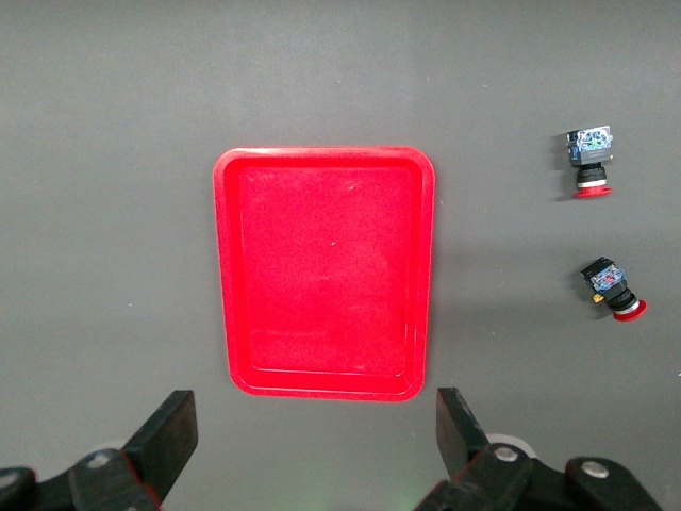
Q: If you measured straight from the surface at [209, 221] to the empty red tray at [325, 272] with a ruler, what would you get (inches)? Just the number.
A: 6.6
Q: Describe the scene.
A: An empty red tray with rounded corners lies on a plain grey surface. To its right are two small black parts with blue sections and red ends. Black gripper fingers reach in from the bottom edge.
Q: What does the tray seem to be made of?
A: It seems to be made of plastic.
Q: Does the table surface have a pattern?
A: No, plain grey with small specks
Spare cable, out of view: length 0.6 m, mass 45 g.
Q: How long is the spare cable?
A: 0.6 m
